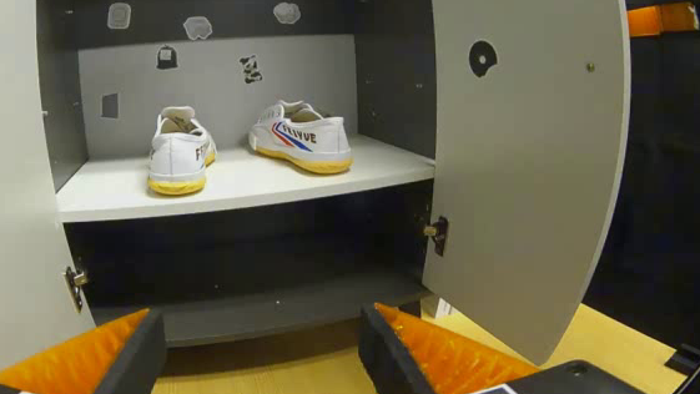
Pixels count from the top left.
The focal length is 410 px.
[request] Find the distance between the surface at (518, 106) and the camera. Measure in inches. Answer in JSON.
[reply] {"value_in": 13.9}
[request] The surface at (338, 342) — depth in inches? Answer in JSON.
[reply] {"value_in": 23.3}
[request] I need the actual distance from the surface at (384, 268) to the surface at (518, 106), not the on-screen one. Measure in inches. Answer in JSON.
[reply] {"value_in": 13.3}
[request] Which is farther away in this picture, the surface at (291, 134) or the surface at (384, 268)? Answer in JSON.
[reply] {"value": "surface at (384, 268)"}
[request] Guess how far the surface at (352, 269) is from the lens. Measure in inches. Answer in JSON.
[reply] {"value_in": 23.2}
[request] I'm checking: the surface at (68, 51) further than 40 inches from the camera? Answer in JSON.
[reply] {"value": false}
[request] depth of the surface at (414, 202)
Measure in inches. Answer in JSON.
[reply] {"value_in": 22.0}
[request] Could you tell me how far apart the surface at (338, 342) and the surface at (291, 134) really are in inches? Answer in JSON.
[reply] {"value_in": 14.5}
